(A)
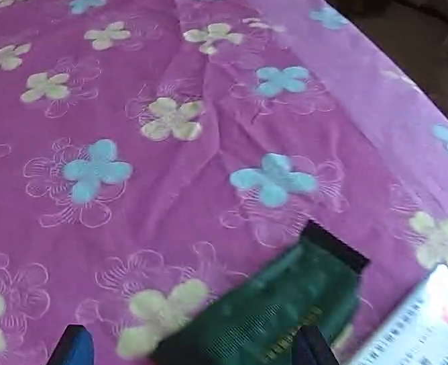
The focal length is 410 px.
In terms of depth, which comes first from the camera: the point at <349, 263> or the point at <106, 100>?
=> The point at <349, 263>
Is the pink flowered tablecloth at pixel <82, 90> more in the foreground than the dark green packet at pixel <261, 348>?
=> Nope
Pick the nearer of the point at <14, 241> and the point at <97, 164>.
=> The point at <14, 241>
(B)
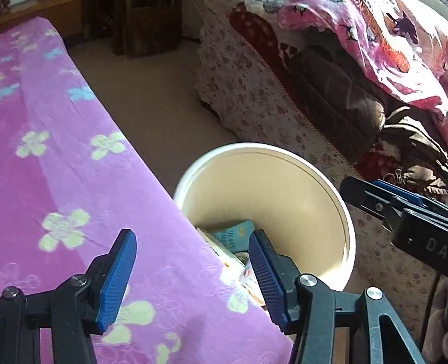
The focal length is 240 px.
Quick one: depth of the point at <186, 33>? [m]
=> 1.335 m
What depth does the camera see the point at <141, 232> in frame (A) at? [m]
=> 0.190 m
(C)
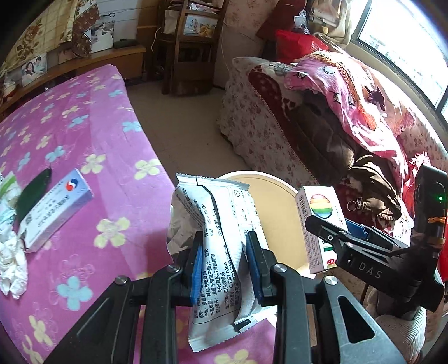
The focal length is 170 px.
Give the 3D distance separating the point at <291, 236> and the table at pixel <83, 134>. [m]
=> 0.479 m
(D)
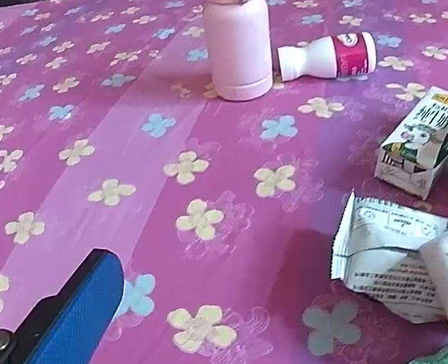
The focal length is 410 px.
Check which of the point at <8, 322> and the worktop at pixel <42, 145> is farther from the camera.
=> The worktop at pixel <42, 145>
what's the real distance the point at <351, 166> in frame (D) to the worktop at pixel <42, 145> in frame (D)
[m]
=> 0.329 m
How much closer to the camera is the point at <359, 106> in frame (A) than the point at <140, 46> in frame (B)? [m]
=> 0.855 m
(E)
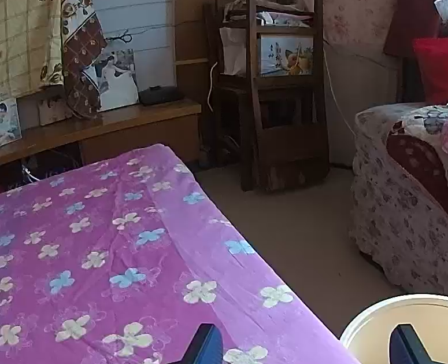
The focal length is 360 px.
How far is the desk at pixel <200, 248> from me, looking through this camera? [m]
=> 0.444 m
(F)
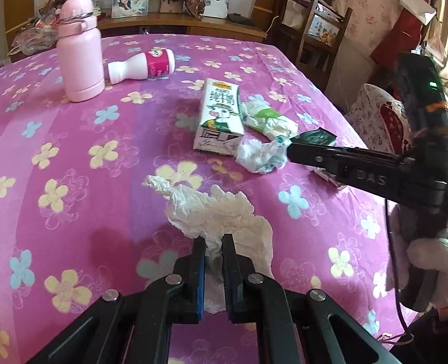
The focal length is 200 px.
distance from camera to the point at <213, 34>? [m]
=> 1.080 m
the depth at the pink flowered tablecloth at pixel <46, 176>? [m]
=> 0.153 m
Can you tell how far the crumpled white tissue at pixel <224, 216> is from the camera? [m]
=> 0.125 m
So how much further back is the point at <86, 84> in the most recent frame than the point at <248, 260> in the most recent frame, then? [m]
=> 0.124 m
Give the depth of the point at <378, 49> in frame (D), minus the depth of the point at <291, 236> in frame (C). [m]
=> 0.113 m
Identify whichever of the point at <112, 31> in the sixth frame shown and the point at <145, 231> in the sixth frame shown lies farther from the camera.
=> The point at <112, 31> in the sixth frame shown
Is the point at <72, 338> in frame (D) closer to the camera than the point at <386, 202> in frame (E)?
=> Yep
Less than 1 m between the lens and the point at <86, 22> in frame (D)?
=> Yep
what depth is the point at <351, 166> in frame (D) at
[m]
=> 0.339 m
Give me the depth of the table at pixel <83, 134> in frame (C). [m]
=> 0.203 m
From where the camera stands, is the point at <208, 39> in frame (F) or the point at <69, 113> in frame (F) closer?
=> The point at <69, 113> in frame (F)
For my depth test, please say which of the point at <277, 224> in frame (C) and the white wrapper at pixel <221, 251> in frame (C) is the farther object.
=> The point at <277, 224> in frame (C)
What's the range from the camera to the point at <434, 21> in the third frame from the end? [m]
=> 0.555 m
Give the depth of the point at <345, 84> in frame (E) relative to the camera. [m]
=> 1.594 m
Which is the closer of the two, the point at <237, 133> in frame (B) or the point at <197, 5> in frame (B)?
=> The point at <237, 133> in frame (B)
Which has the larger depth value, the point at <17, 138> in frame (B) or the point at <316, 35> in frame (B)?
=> The point at <316, 35> in frame (B)
